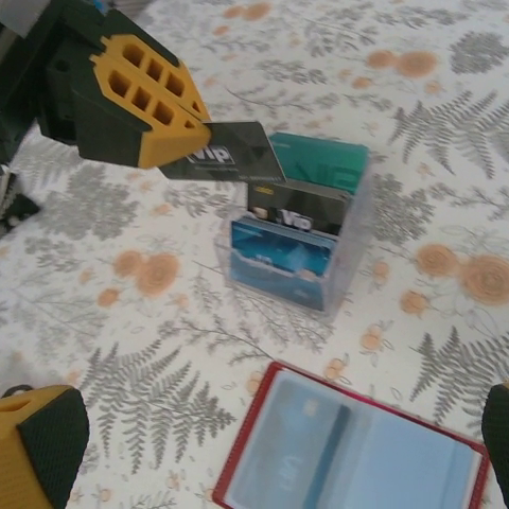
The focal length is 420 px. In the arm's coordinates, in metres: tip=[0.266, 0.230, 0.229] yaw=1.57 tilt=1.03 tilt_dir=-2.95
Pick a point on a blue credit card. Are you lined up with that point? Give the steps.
Blue credit card: at (295, 251)
Spot straight below the gripper: (387, 468)
Offset right in the picture ≈ -0.046 m
Offset up in the picture ≈ 0.147 m
Picture right, in the arm's axes = (cos(yaw), sin(yaw)) = (cos(1.57), sin(1.57)) = (0.001, 1.000)
Picture up, in the arm's axes = (-sin(yaw), cos(yaw)) = (-1.000, 0.001)
Move = offset right · picture right + offset up · picture up = -0.046 · (0.001, 1.000) + 0.147 · (-1.000, 0.001) = (-0.147, -0.046) m
New position = tip + move = (0.266, 0.230) + (-0.147, -0.046) = (0.119, 0.184) m
Distance to move = √((-0.147)² + (-0.046)²) = 0.154 m
Lined up (within 0.02 m)? 0.154 ≥ 0.02, so no
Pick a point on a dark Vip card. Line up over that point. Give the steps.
Dark Vip card: at (238, 154)
Spot straight below the gripper: (387, 468)
Offset right in the picture ≈ -0.049 m
Offset up in the picture ≈ 0.154 m
Picture right, in the arm's axes = (cos(yaw), sin(yaw)) = (cos(1.57), sin(1.57)) = (0.001, 1.000)
Picture up, in the arm's axes = (-sin(yaw), cos(yaw)) = (-1.000, 0.001)
Move = offset right · picture right + offset up · picture up = -0.049 · (0.001, 1.000) + 0.154 · (-1.000, 0.001) = (-0.154, -0.049) m
New position = tip + move = (0.266, 0.230) + (-0.154, -0.049) = (0.112, 0.181) m
Distance to move = √((-0.154)² + (-0.049)²) = 0.162 m
Already lined up (within 0.02 m)? 0.162 ≥ 0.02, so no
